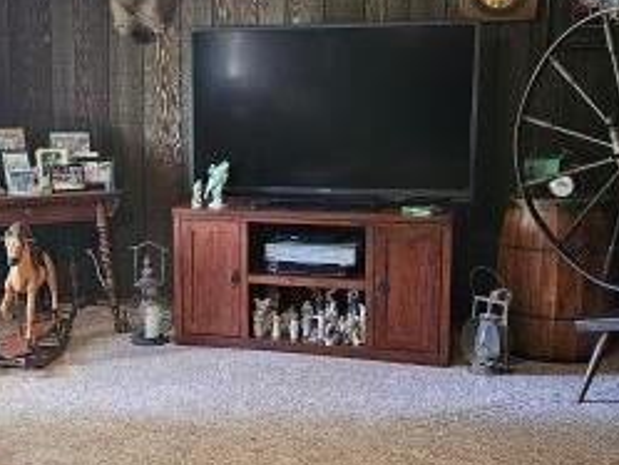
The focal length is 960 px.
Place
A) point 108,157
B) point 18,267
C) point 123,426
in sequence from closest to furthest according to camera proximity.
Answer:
point 123,426
point 18,267
point 108,157

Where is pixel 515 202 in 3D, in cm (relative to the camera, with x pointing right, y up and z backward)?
(92, 14, -449)

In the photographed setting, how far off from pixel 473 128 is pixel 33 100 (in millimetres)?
2492

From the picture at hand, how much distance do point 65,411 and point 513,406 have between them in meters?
1.73

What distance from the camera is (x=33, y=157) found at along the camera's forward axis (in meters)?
5.24

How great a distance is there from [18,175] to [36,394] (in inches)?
54.8

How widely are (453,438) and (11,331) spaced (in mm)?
2324

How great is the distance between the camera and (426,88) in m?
4.44

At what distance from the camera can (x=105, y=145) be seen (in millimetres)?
5286

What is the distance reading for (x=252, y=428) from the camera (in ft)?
11.5

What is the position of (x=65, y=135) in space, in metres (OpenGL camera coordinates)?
(-1.33, 0.53, -5.10)

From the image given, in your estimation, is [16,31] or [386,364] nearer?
[386,364]

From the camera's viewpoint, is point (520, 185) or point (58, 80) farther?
point (58, 80)

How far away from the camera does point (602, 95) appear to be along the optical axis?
4.74 m

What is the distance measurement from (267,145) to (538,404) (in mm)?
1714

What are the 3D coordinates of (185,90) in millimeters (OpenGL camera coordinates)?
(-679, 771, -5148)

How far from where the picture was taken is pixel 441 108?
4.45m

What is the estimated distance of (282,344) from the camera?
454 cm

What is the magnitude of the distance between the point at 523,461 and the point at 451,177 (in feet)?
5.09

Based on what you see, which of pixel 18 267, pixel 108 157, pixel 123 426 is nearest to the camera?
pixel 123 426

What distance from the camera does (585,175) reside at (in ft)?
15.2

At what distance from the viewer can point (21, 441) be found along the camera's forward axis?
10.8ft
